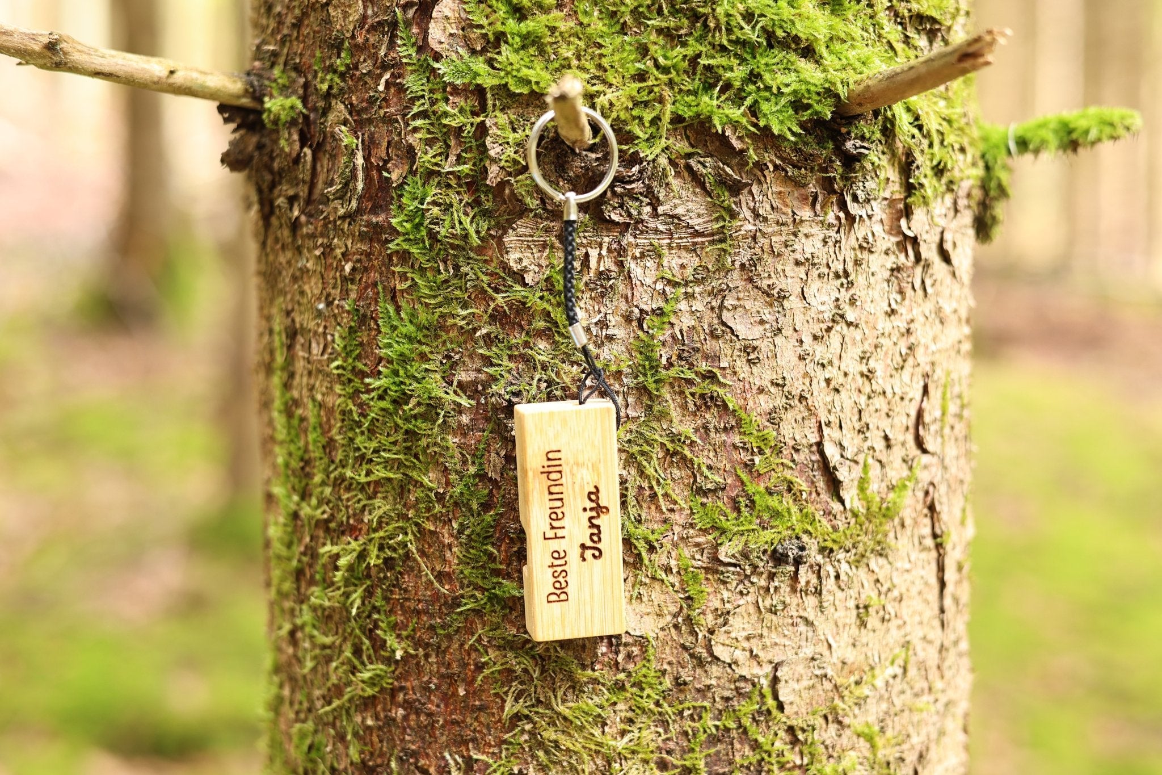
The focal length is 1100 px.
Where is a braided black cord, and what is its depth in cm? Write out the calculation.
Location: (575, 318)
Edges: (564, 223), (617, 426)
Span in the image = √((617 - 564)² + (426 - 223)²) = 210 px
Physical span ≈ 5.3 cm
Depth = focal length × physical span / span in the image = 1100 × 5.3 / 210 = 27.8 cm
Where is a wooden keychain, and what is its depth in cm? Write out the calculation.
Location: (574, 466)
Edges: (574, 633), (584, 108)
Span in the image = √((584 - 574)² + (633 - 108)²) = 525 px
Physical span ≈ 13.5 cm
Depth = focal length × physical span / span in the image = 1100 × 13.5 / 525 = 28.3 cm
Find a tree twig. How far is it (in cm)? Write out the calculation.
Location: (924, 72)
Edges: (836, 112), (1010, 33)
Span in the image = √((1010 - 836)² + (112 - 33)²) = 191 px
Physical span ≈ 4.4 cm
Depth = focal length × physical span / span in the image = 1100 × 4.4 / 191 = 25.3 cm
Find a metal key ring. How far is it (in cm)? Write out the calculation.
Location: (537, 167)
Edges: (525, 155), (616, 158)
Span in the image = √((616 - 525)² + (158 - 155)²) = 91 px
Physical span ≈ 2.3 cm
Depth = focal length × physical span / span in the image = 1100 × 2.3 / 91 = 27.8 cm
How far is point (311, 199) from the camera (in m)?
0.311
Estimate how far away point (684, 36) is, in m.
0.285
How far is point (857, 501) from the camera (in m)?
0.309
